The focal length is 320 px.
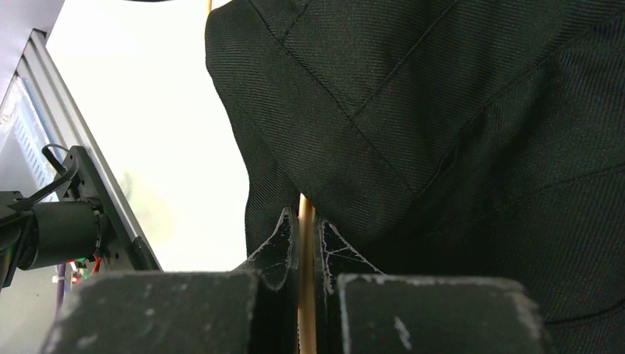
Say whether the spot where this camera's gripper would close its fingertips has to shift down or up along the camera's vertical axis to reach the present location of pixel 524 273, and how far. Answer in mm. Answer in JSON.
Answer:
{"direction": "down", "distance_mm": 28}

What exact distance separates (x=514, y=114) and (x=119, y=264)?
0.352 metres

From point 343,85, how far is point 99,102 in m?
0.345

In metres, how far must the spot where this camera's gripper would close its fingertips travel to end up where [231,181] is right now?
0.129

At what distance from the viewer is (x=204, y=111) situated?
0.911 ft

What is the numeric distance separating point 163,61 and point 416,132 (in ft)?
0.879

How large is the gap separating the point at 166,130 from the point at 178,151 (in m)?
0.027

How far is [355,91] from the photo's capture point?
0.129 m

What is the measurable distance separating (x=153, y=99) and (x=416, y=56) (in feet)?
0.884

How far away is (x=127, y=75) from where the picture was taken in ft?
1.098

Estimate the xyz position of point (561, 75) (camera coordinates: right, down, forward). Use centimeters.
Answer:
(11.2, -4.6, 14.1)

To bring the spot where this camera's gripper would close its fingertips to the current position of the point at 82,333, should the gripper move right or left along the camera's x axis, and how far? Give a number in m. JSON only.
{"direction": "left", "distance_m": 0.021}

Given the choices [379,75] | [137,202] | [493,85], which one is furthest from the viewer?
[137,202]

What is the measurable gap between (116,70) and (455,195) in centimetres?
36.2

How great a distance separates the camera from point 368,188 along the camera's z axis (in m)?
0.139

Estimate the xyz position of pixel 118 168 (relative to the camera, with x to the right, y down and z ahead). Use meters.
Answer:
(-0.207, -0.010, 0.340)

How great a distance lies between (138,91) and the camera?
32.5 centimetres

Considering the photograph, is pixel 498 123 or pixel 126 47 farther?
pixel 126 47

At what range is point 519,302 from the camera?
0.107 feet

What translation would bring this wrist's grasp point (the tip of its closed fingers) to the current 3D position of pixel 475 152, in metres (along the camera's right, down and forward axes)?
(0.083, -0.030, 0.008)

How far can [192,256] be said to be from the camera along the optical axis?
28.3 cm

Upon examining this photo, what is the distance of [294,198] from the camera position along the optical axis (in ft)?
0.492

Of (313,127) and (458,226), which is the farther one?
(458,226)

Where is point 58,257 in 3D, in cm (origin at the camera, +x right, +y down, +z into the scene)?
(-23.9, 7.5, 29.9)

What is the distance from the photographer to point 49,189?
0.317 m

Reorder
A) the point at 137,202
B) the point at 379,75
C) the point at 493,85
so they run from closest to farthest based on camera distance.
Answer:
the point at 379,75 < the point at 493,85 < the point at 137,202
